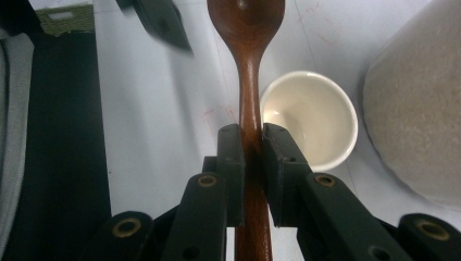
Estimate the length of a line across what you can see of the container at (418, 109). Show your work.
Actual span: about 12.9 cm
Edges: (412, 20), (412, 188)
Span in pixels = 188 - 20 = 168 px
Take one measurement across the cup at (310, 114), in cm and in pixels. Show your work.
Actual span: about 6.2 cm
Edges: (274, 80), (351, 151)
Span in pixels = sqrt((351 - 274)^2 + (151 - 80)^2) = 105 px
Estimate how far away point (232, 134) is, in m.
0.093
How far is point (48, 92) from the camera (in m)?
0.258
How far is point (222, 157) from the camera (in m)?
0.078
